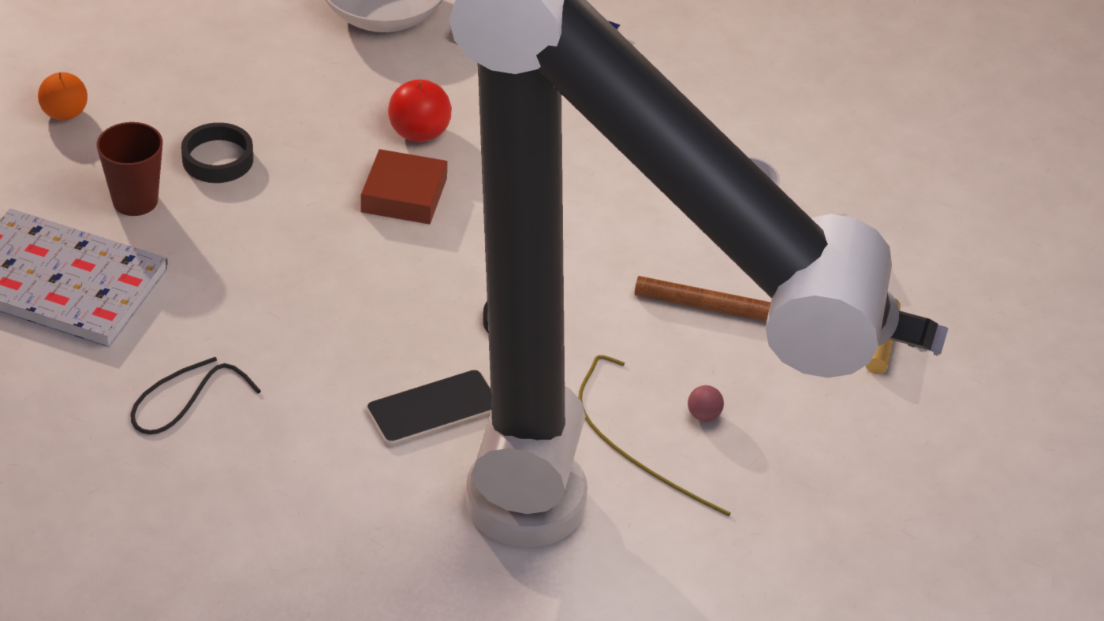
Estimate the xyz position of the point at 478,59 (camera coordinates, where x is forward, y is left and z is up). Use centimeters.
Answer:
(237.1, 6.9, 23.5)

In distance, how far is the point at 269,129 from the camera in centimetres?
332.2

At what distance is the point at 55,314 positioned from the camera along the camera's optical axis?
3035 mm

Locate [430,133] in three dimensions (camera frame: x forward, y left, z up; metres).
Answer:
(3.280, 0.157, 0.229)

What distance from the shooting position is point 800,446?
2961mm

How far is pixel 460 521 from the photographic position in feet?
9.372

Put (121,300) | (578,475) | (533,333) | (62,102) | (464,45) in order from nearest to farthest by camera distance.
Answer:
(464,45)
(533,333)
(578,475)
(121,300)
(62,102)

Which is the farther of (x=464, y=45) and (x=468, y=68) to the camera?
(x=468, y=68)

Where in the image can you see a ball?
[706,403]

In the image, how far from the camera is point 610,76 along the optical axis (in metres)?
2.336

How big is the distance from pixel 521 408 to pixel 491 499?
139 millimetres

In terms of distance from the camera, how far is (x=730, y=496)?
114.21 inches

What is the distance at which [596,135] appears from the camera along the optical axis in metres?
3.341

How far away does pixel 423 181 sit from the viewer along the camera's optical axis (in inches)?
126.57

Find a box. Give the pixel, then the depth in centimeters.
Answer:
[404,186], 320.7 centimeters

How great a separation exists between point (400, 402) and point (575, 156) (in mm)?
503

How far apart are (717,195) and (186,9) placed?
136.9cm

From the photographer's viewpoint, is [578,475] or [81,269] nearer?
[578,475]

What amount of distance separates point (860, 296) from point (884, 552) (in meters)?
0.619
